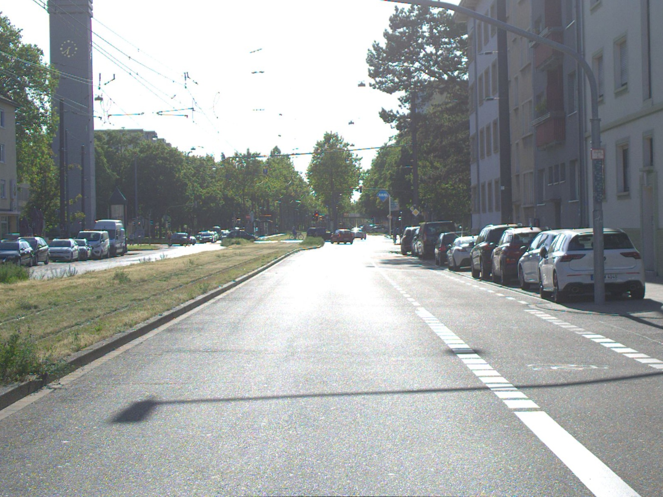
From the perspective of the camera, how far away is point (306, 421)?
11291 millimetres

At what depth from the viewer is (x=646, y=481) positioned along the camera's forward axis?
8549 mm

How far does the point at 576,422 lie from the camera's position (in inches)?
433

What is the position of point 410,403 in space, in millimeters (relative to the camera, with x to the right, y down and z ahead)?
(677, 1331, 12261)

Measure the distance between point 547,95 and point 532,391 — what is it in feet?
160

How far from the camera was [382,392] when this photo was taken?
43.1ft

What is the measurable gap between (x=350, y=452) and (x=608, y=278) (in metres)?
18.0

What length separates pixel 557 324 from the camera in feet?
72.4

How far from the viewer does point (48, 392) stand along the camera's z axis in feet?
44.2

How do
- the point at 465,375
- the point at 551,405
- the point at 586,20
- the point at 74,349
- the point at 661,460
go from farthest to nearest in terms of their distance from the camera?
the point at 586,20
the point at 74,349
the point at 465,375
the point at 551,405
the point at 661,460

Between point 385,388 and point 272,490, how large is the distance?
17.2 ft

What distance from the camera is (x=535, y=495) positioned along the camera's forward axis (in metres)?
8.10

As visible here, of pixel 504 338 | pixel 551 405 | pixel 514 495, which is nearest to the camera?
pixel 514 495

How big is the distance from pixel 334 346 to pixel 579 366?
385 centimetres

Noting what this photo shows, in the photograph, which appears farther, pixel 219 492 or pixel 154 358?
pixel 154 358

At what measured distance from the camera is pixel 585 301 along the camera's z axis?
2766cm

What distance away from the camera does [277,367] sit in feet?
52.1

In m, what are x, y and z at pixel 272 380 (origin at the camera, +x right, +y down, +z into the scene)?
(-0.60, 1.33, 14.38)

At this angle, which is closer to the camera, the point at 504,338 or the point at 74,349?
the point at 74,349

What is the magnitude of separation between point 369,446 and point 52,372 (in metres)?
5.01

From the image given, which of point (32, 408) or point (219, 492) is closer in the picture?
point (219, 492)

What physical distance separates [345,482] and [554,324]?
14.1 m

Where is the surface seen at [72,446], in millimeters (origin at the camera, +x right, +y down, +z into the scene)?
(-1828, 1391, 10048)
